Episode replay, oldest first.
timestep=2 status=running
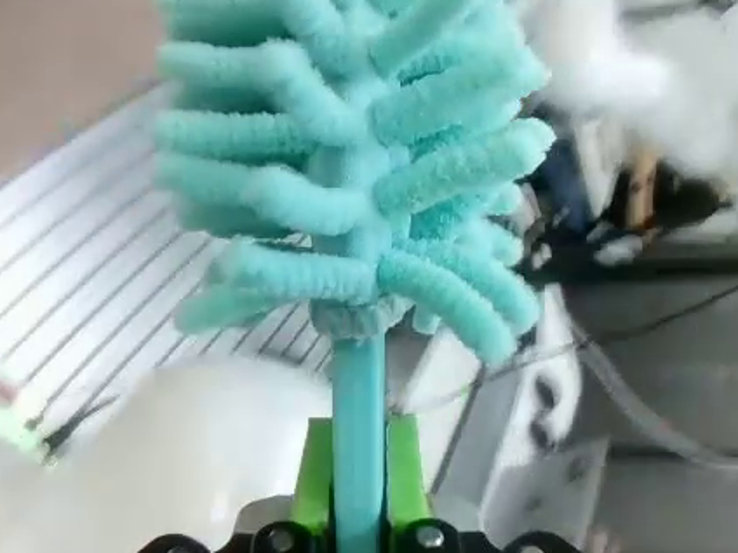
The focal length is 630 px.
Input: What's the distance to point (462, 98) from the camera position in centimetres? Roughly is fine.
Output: roughly 10cm
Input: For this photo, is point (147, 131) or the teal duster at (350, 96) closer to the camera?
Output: the teal duster at (350, 96)
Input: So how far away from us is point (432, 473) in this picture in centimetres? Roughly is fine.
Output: roughly 87cm
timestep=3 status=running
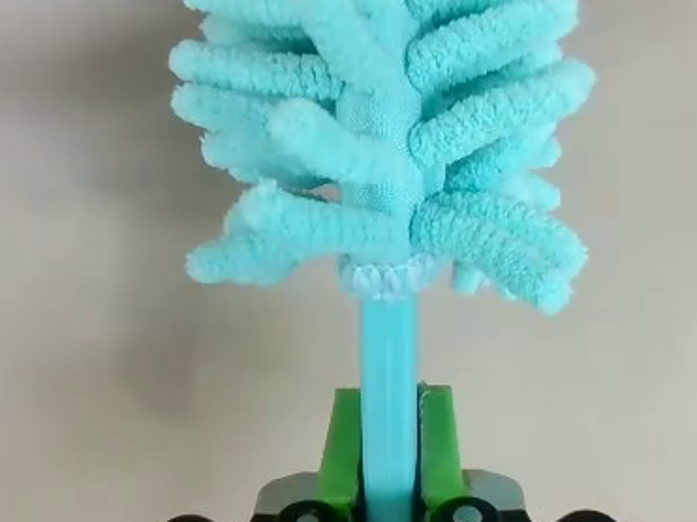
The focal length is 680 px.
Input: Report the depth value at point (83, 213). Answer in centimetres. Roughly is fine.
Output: roughly 19cm
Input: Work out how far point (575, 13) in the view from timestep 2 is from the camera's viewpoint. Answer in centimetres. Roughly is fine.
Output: roughly 75cm
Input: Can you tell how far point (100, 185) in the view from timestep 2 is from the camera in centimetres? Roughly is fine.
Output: roughly 57cm
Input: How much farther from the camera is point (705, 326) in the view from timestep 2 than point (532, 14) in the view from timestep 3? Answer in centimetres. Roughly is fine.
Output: 299cm
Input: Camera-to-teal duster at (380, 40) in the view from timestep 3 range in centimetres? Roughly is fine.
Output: roughly 10cm
